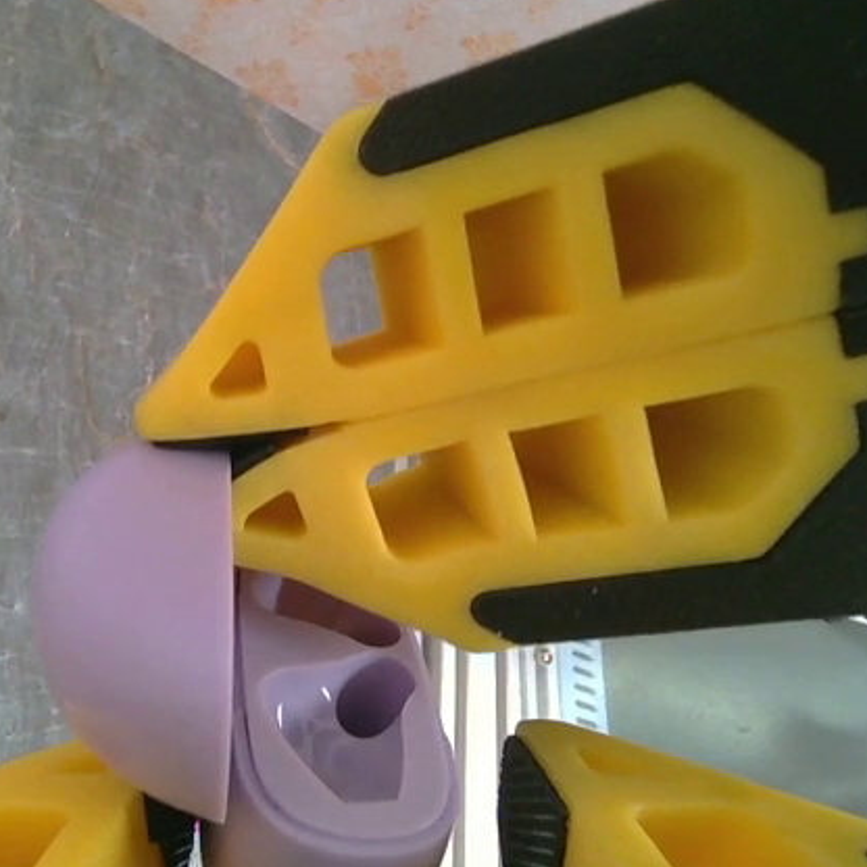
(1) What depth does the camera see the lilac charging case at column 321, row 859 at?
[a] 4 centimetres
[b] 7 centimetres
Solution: b
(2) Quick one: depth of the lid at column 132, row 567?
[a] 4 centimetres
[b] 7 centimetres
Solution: b
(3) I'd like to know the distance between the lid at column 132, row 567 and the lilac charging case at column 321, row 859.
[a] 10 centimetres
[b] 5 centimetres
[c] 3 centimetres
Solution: c
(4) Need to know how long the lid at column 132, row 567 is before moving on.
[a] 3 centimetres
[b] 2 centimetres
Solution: a
